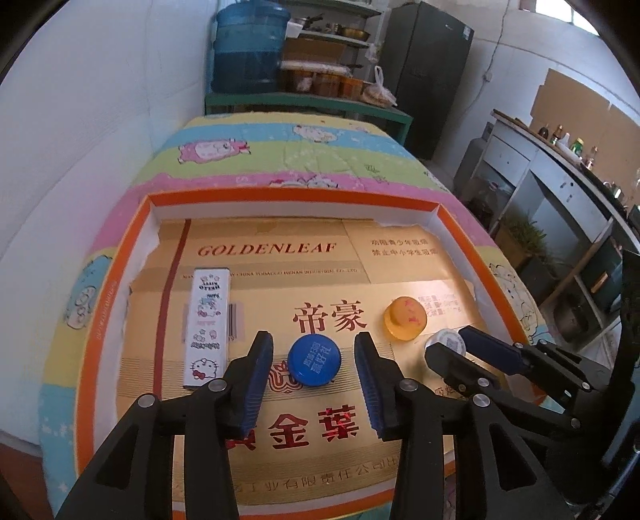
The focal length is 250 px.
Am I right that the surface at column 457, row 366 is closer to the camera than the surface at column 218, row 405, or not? Nope.
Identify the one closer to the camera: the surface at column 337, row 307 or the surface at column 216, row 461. surface at column 216, row 461
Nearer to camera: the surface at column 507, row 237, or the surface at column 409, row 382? surface at column 409, row 382
